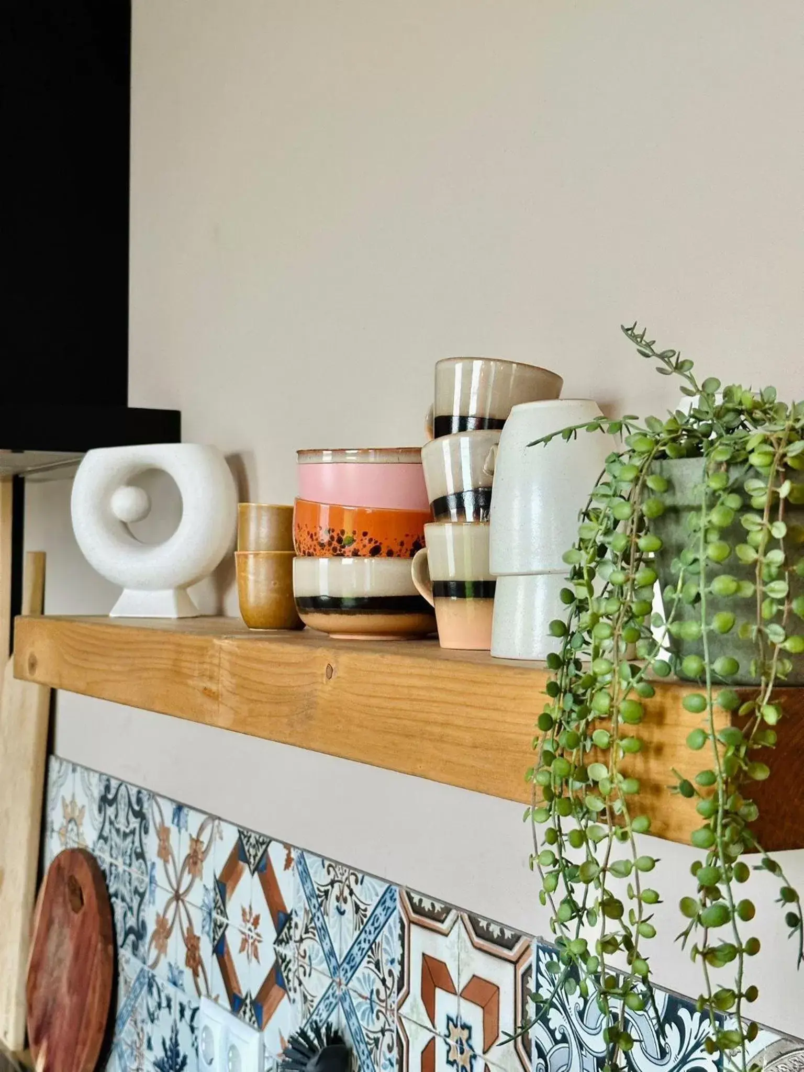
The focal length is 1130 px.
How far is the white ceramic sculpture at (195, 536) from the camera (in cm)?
132.7
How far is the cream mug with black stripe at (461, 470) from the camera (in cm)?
81.0
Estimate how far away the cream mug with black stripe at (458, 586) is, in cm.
80.5
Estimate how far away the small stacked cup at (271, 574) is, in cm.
107.9
